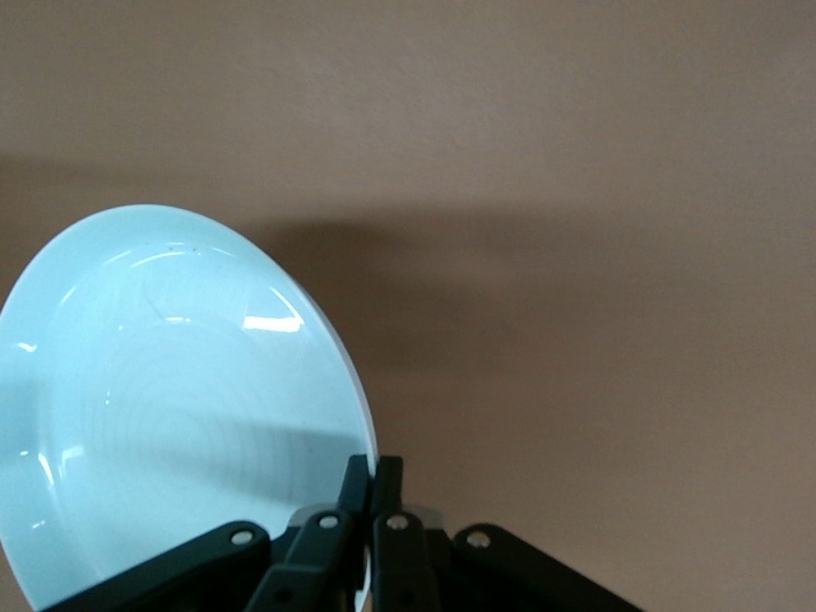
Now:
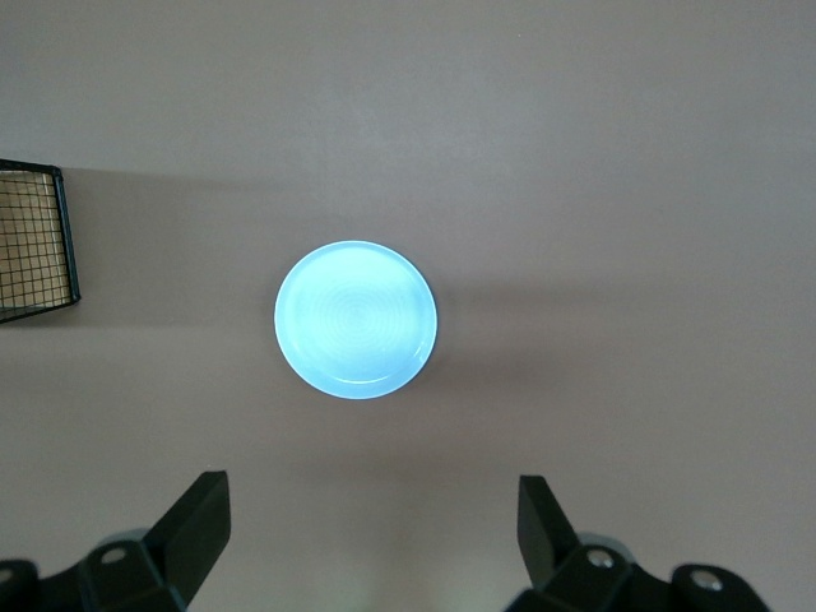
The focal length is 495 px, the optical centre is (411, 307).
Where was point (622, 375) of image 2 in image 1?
[680, 467]
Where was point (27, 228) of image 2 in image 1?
out of view
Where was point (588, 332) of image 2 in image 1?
[639, 409]
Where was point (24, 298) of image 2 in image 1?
out of view
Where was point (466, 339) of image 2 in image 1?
[464, 416]
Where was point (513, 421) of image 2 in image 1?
[524, 521]
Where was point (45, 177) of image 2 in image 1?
out of view
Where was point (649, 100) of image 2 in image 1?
[775, 69]
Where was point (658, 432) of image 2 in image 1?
[719, 538]
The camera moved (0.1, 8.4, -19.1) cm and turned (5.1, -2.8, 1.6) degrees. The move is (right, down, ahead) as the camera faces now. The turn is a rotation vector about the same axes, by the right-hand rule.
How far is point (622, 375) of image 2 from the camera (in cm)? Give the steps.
Match in image 1: (680, 467)
Lens distortion: small
With the camera's turn undone = (680, 467) rotated by (-5.1, 2.8, -1.6) degrees = (727, 514)
Shift in y = 514 - 375 = 139 px
Pixels from centre = 514 - 307 = 207 px
Depth = (focal length × move down - pixels from centre × move ahead) / shift = (495 × 8.4 - 207 × (-19.1)) / 139 = (4158 - (-3953.7)) / 139 = 8111.7 / 139 = 58.4 cm
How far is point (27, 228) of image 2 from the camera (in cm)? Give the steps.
Match in image 1: out of view, so can't triangulate
Estimated depth ≈ 53.8 cm
